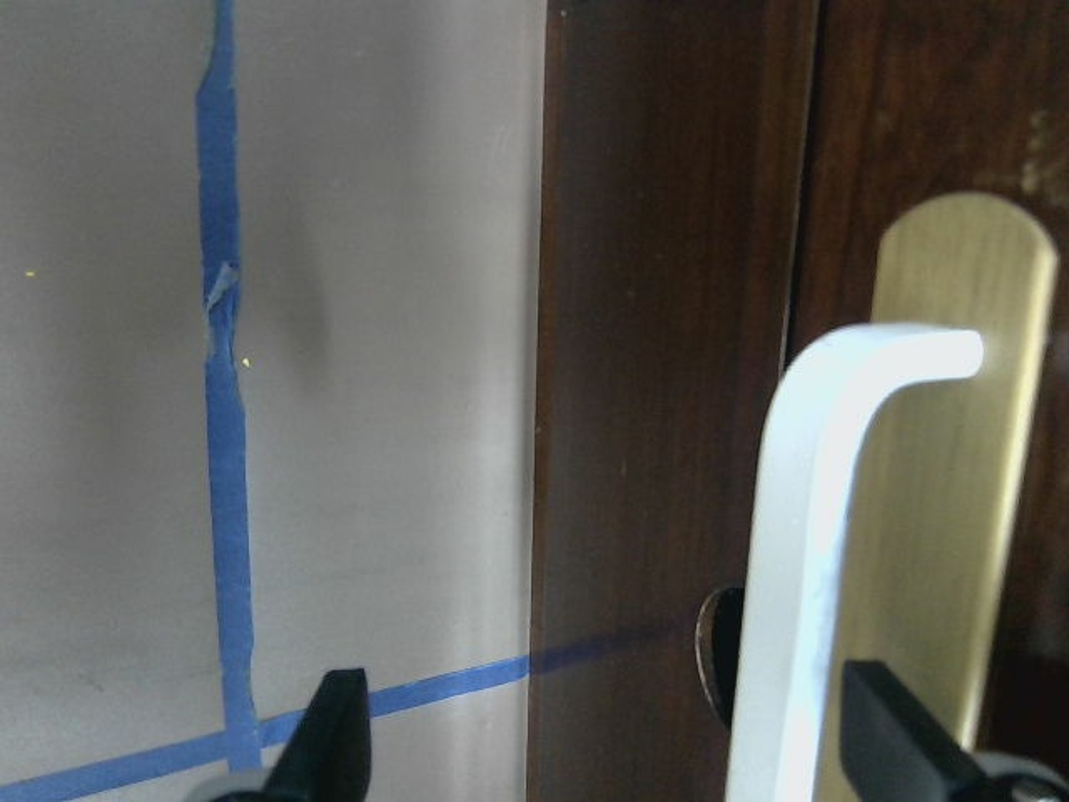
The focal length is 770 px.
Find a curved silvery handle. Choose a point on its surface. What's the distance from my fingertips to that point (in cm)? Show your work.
Where the fingertips would meet: pixel (599, 682), depth ≈ 16.0 cm
Curved silvery handle: pixel (832, 391), depth ≈ 11.3 cm
Ahead = object depth − fingertip depth = 11.3 − 16.0 = -4.7 cm
Right of the fingertips ≈ 3.0 cm
Down from the fingertips ≈ -5.9 cm
Total distance = √(ahead² + right² + down²) = √((-4.7)² + 3.0² + (-5.9)²) = 8.1 cm
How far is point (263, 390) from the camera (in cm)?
23.0
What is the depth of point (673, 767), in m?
0.215
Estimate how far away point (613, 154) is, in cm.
21.6
